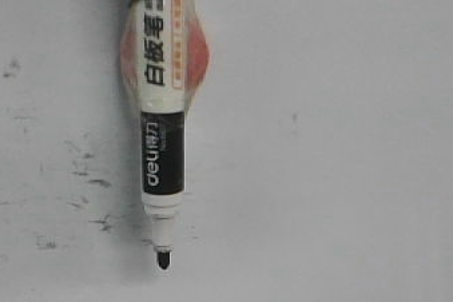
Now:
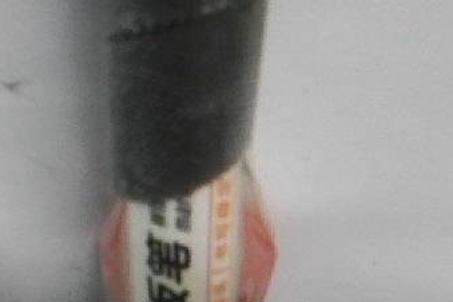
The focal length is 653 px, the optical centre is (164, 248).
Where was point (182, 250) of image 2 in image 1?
[159, 20]
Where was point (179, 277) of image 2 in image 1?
[158, 35]
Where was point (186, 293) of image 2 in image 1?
[162, 44]
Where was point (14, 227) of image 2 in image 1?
[76, 47]
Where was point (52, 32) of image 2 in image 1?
out of view
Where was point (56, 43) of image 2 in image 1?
out of view
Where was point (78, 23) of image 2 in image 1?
out of view
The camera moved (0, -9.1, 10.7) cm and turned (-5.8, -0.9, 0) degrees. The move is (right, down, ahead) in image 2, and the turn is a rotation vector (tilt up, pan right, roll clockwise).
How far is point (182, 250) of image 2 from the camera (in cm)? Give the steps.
Match in image 1: (159, 20)
Lens distortion: small
Corrected for the turn = (159, 20) rotated by (5.8, 0.9, 0) degrees = (169, -57)
Shift in y = -57 - 250 = -307 px
Pixels from centre = -57 - 248 = -305 px
Depth = (focal length * move down - pixels from centre * move ahead) / shift = (653 * (-9.1) - (-305) * 10.7) / (-307) = (-5942.3 - (-3263.5)) / (-307) = -2678.8 / (-307) = 8.7 cm
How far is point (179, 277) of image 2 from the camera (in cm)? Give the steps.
Match in image 1: (158, 35)
Lens distortion: small
Corrected for the turn = (158, 35) rotated by (5.8, 0.9, 0) degrees = (168, -41)
Shift in y = -41 - 277 = -318 px
Pixels from centre = -41 - 248 = -289 px
Depth = (focal length * move down - pixels from centre * move ahead) / shift = (653 * (-9.1) - (-289) * 10.7) / (-318) = (-5942.3 - (-3092.3)) / (-318) = -2850 / (-318) = 9.0 cm
